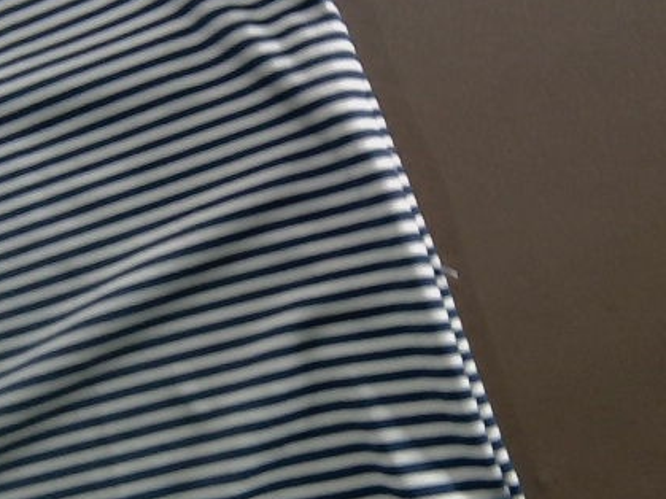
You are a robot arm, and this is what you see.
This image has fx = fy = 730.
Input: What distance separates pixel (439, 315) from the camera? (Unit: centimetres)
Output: 20.6 cm
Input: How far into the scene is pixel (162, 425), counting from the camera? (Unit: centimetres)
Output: 22.3 cm
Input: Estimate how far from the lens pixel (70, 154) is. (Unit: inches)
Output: 9.2 in
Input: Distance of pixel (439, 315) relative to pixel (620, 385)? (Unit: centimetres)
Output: 5.2 cm
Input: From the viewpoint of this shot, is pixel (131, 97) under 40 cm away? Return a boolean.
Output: true
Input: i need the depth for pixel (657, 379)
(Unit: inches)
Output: 7.9 in
